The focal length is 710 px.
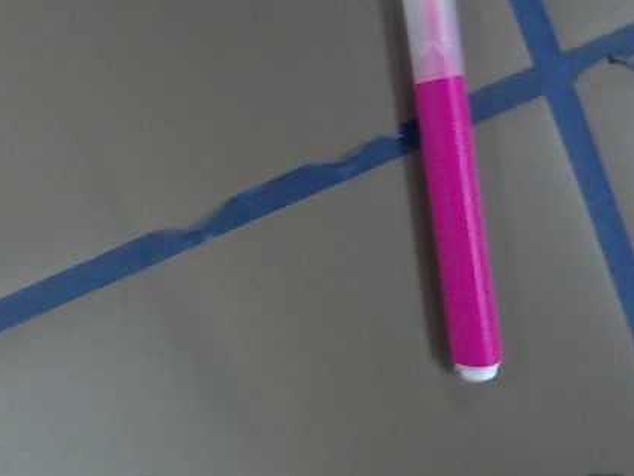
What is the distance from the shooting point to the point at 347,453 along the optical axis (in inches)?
9.60

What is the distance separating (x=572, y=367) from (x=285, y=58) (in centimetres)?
14.3

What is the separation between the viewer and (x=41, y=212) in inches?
8.95

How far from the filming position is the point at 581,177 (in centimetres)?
23.5

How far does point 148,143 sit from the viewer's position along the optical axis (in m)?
0.226

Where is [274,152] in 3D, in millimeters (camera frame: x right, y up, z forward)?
(-14, 28, 229)

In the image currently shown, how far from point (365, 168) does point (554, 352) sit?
91 mm

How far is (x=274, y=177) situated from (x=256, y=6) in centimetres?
5.4

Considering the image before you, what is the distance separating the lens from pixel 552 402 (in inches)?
9.66

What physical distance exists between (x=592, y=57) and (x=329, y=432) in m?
0.152

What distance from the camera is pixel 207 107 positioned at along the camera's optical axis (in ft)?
0.740

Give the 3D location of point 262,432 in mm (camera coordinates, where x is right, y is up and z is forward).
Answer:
(-19, -66, 241)

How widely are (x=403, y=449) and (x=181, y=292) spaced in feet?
0.307

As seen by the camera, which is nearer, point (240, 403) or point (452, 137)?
point (452, 137)

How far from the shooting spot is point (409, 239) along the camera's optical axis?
0.235 metres

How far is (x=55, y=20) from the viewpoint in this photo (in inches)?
8.65

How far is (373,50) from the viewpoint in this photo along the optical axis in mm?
226

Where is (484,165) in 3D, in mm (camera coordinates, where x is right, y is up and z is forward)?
(55, 24, 233)
